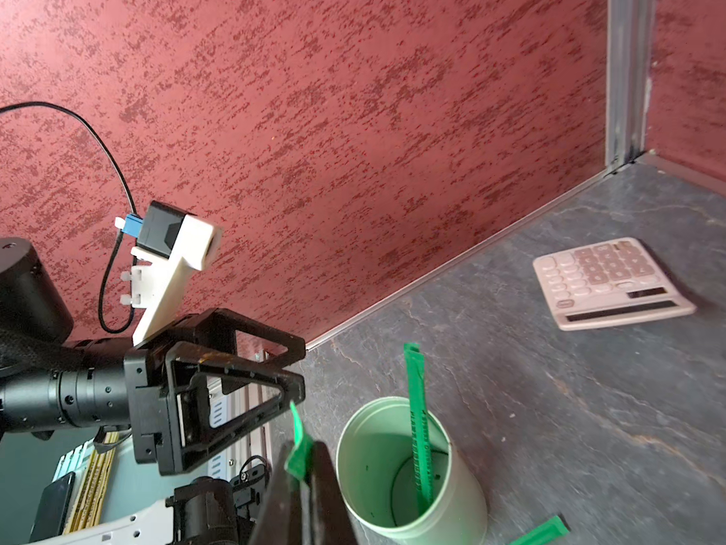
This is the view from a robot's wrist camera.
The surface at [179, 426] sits 173 mm from the camera.
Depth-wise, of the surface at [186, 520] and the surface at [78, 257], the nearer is the surface at [186, 520].
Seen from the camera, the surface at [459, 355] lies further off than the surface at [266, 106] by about 88 mm.
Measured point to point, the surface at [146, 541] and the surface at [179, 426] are 270 mm apart.
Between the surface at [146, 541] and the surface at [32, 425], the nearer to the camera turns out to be the surface at [32, 425].
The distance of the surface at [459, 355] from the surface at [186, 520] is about 394 mm.
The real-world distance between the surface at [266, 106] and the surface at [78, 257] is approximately 355 mm.
